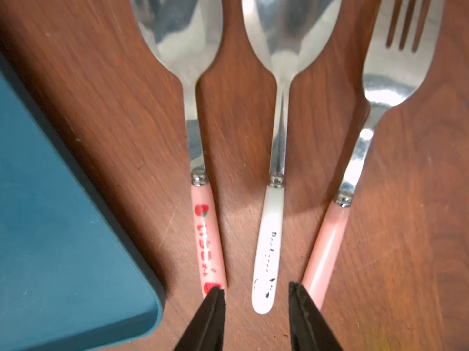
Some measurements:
[request] After a 0.07 meters push forward along its pointing axis, is the end effector still shy of the oval spoon at (x=289, y=14)? (Y/N)
[reply] N
[request] How far off is the blue tray at (x=61, y=294) from the hand's fingertips?
[reply] 0.146 meters
[request] In this camera frame, is the oval spoon at (x=289, y=14) above or below where the gripper is pointing, i.e. should it move up or down?
[reply] up
[request] gripper to the oval spoon at (x=289, y=14): go left or go right?
[reply] right
